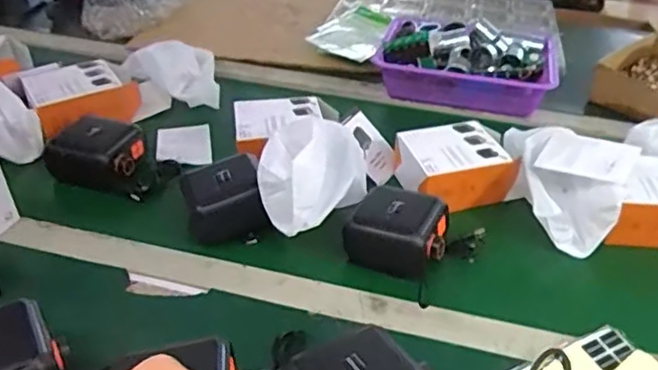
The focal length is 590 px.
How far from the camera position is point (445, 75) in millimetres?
863

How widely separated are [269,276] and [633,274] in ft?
1.31

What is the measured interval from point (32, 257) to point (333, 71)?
55.2 cm

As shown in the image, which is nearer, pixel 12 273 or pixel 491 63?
pixel 12 273

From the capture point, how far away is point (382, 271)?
636 millimetres

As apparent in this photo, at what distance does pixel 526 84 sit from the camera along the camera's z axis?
2.750 feet

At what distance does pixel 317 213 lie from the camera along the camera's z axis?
1.985 feet

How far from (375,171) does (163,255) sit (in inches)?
10.87

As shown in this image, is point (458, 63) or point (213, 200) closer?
point (213, 200)

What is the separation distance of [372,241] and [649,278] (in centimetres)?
31.3

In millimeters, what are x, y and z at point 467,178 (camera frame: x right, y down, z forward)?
(164, -9, 687)

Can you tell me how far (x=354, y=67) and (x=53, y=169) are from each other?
1.606 feet

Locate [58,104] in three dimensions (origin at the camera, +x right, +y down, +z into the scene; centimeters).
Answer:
(-35.4, -10.9, 80.8)

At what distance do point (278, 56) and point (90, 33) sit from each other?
349 millimetres

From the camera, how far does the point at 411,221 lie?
1.991ft

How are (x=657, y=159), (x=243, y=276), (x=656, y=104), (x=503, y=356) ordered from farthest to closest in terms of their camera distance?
(x=656, y=104) → (x=657, y=159) → (x=243, y=276) → (x=503, y=356)

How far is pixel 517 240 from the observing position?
675mm

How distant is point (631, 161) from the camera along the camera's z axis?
634 millimetres

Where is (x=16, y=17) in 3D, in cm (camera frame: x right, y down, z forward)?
(-61.1, -33.2, 120.0)

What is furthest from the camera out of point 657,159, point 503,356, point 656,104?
point 656,104

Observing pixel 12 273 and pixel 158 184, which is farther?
pixel 158 184

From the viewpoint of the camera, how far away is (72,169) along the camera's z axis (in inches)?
29.20

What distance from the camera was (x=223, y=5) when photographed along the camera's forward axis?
1.20m
